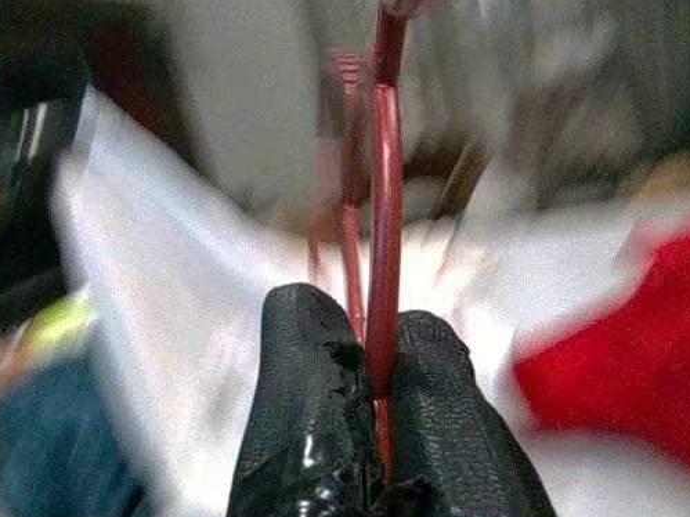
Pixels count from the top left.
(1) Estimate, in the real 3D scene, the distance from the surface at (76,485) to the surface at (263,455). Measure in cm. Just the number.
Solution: 34.7
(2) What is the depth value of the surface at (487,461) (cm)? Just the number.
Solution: 6.0
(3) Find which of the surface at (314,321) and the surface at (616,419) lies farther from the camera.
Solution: surface at (616,419)
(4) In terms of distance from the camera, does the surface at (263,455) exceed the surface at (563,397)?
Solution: No
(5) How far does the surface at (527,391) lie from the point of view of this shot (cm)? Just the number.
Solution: 38.2
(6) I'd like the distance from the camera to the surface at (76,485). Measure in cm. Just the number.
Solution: 34.1
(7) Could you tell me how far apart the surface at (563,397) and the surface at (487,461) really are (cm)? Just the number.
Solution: 33.3
